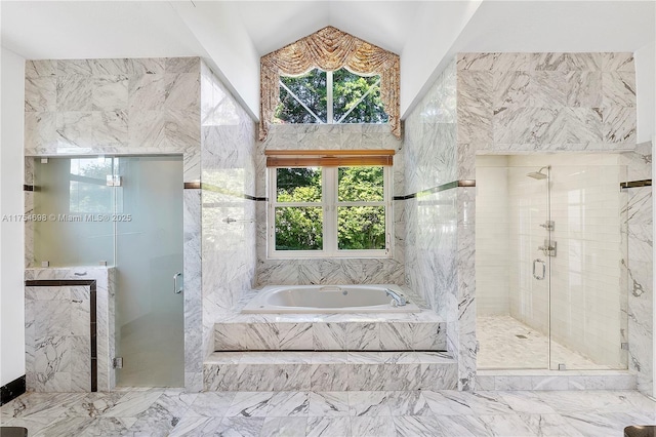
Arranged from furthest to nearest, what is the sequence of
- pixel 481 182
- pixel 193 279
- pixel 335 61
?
pixel 335 61 → pixel 481 182 → pixel 193 279

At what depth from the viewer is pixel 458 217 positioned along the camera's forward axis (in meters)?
2.38

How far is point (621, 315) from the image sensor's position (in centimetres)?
248

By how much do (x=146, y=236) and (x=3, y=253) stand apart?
89 cm

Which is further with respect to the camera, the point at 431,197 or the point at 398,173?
the point at 398,173

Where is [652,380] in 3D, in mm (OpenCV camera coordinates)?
(2248, 1119, 2289)

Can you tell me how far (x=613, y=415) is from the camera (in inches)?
81.0

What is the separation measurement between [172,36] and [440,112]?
6.59ft

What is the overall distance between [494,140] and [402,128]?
1.67 meters

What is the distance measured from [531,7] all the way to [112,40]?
258 cm

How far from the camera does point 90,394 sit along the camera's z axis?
2359 millimetres

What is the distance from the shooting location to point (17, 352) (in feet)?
7.62

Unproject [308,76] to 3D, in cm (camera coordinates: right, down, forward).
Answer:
(-25, -176, 409)

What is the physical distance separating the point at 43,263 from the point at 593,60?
430 centimetres

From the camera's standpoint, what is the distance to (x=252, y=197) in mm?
3783

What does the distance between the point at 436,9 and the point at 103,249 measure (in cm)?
310

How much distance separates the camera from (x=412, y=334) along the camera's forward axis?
259cm

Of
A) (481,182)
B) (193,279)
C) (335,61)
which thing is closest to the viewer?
(193,279)

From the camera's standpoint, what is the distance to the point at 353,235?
4086mm

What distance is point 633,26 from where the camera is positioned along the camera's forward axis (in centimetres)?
208

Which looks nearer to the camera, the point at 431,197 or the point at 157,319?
the point at 157,319

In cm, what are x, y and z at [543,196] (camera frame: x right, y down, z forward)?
(179, -18, 274)

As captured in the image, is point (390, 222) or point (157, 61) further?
point (390, 222)
